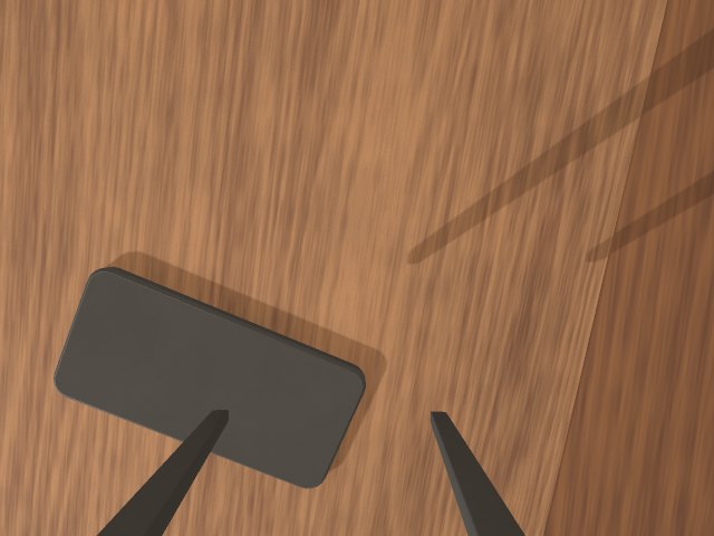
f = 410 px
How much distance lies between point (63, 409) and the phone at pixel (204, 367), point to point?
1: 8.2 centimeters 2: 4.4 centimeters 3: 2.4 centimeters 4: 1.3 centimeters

1

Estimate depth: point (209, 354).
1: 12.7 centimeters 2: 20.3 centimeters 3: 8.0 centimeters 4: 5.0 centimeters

2

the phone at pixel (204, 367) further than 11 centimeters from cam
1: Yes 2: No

1

